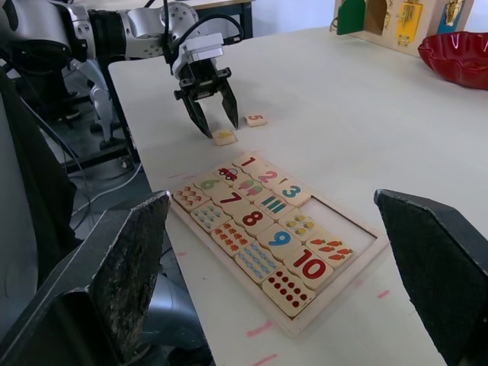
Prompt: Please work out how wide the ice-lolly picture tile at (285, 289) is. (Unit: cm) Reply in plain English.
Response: Edge to edge, the ice-lolly picture tile at (285, 289) spans 3.7 centimeters.

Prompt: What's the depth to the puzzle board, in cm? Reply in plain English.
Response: The puzzle board lies at roughly 26.3 centimeters from the camera.

